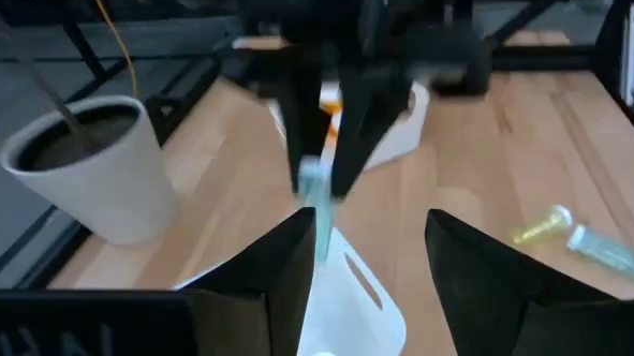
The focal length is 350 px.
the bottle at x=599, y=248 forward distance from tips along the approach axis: 196 mm.
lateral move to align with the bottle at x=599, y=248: 244 mm right.
